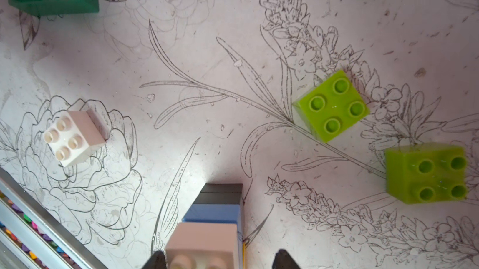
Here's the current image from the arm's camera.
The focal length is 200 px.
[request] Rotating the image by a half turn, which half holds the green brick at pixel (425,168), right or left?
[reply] left
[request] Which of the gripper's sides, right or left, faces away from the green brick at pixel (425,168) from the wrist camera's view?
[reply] left
